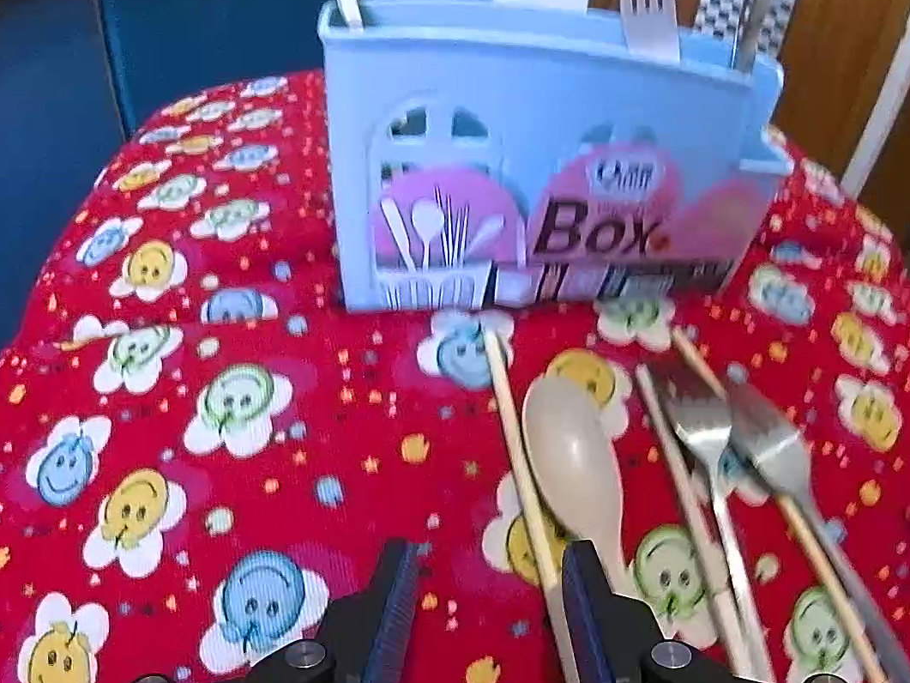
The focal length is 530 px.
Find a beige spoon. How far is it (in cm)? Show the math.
Location: (575, 466)
Edges: (546, 501), (619, 476)
Size in pixels = √((619 - 546)² + (501 - 476)²) = 77 px
Actual size ≈ 2.4 cm
Depth = focal length · actual size / size in pixels = 530 · 2.4 / 77 = 16.5 cm
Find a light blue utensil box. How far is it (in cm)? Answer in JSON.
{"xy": [513, 160], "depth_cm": 15.6}
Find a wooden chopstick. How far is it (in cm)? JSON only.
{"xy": [684, 346], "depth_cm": 20.4}
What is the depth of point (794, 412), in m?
0.190
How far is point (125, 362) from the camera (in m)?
0.173
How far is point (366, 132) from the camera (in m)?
0.142
